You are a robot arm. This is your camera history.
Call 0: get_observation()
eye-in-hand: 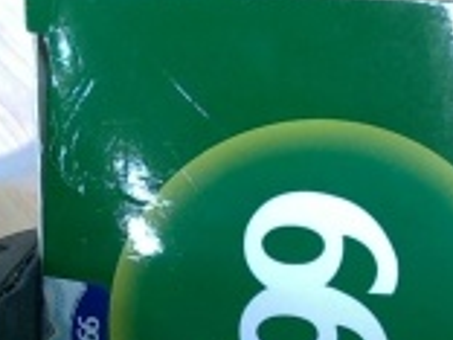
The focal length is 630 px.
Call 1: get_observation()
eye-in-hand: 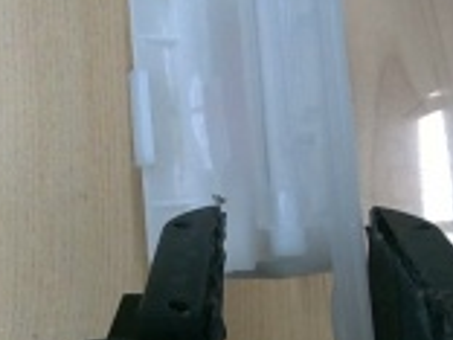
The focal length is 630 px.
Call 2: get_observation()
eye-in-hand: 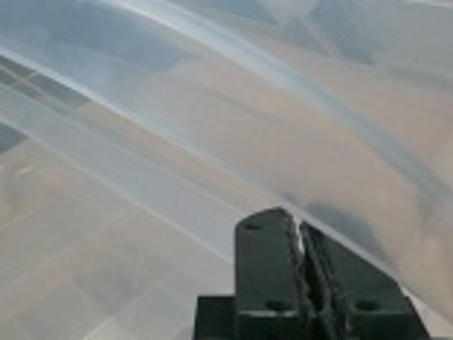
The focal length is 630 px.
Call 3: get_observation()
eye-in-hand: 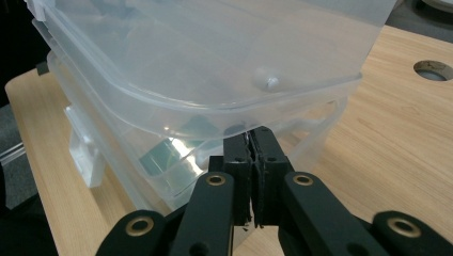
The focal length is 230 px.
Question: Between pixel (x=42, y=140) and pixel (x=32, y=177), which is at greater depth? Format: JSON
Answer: {"answer": "pixel (x=32, y=177)"}

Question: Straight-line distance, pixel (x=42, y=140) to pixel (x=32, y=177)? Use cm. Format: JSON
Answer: {"answer_cm": 95.6}

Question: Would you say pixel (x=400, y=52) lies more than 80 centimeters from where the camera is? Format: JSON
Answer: {"answer": false}

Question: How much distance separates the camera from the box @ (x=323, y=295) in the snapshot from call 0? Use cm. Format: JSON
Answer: {"answer_cm": 8.1}

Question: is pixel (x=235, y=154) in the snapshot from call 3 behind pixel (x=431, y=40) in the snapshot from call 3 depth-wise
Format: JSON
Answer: {"answer": false}

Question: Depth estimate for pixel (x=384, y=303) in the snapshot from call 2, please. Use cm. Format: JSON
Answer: {"answer_cm": 8.2}

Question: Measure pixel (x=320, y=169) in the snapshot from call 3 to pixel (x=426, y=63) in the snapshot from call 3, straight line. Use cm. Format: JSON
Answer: {"answer_cm": 26.3}

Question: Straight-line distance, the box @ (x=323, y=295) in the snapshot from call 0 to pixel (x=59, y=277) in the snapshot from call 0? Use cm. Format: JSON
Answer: {"answer_cm": 3.5}

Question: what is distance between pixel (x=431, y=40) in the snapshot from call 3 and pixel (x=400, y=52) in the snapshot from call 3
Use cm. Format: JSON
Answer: {"answer_cm": 6.3}

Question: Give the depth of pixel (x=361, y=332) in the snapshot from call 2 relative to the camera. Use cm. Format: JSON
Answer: {"answer_cm": 7.8}

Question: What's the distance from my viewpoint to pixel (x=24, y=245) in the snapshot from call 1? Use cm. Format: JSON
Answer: {"answer_cm": 18.5}

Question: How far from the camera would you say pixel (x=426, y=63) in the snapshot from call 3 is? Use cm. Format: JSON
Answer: {"answer_cm": 35.1}

